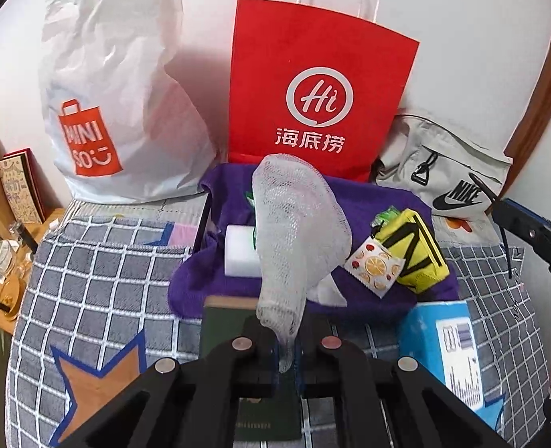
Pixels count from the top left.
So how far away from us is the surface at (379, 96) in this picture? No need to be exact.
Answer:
0.27 meters.
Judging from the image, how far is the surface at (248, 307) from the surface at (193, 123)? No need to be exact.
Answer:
0.24 meters.
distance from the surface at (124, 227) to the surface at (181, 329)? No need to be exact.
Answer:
0.16 meters.
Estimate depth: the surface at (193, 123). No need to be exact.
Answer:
0.29 meters.
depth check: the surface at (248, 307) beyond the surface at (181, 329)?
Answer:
No.
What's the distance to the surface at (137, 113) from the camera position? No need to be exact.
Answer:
0.20 meters.
